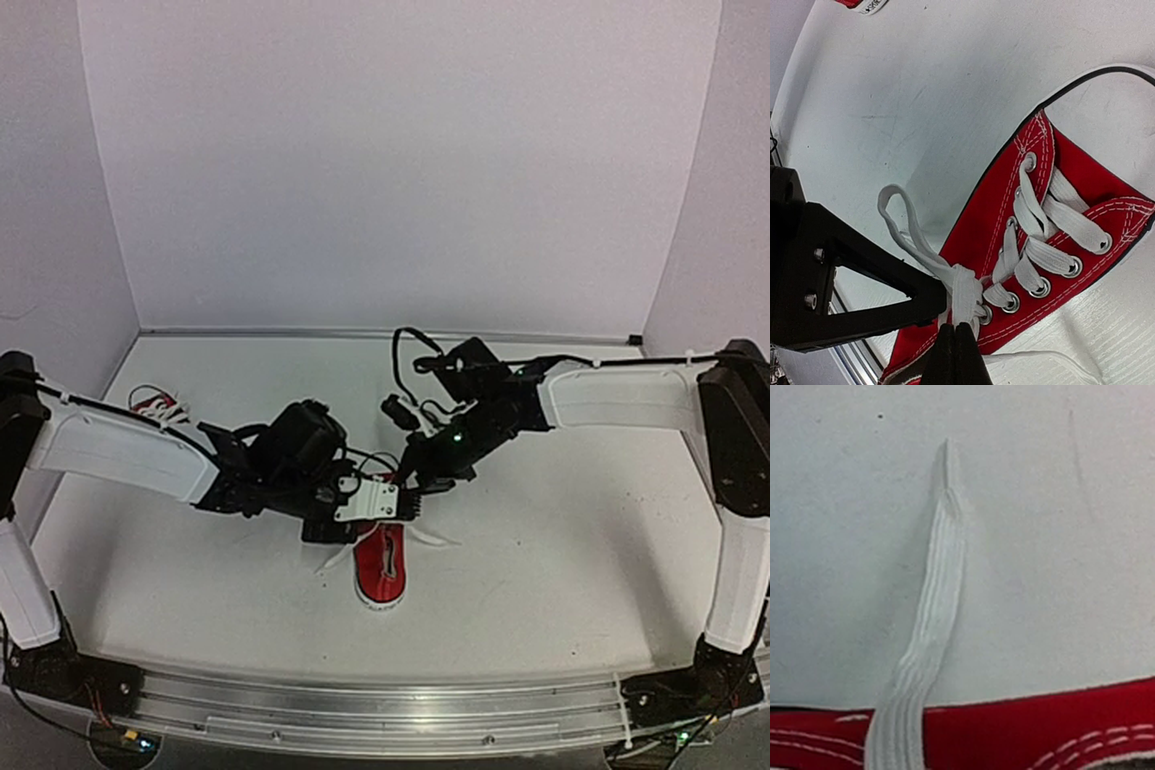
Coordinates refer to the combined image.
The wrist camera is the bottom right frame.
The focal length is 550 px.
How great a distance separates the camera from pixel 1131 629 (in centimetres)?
14.6

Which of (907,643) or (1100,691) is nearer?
(1100,691)

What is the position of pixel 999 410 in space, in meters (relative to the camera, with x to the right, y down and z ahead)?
(0.013, -0.054, 0.175)

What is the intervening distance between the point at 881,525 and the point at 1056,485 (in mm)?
58

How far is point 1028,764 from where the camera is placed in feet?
0.279

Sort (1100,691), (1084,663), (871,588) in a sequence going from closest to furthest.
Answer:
(1100,691) < (1084,663) < (871,588)

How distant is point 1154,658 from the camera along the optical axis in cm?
14.3

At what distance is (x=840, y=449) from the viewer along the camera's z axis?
0.191m

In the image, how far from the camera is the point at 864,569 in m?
0.177

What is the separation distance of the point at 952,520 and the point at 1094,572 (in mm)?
46

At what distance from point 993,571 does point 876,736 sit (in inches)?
2.91

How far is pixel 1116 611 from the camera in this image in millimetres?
149

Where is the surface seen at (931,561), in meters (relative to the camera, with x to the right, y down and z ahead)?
(-0.009, -0.005, 0.170)

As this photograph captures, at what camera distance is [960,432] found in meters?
0.177

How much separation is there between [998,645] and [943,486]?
5.4 cm

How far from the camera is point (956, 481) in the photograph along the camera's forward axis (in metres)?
0.174

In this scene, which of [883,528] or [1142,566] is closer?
[1142,566]
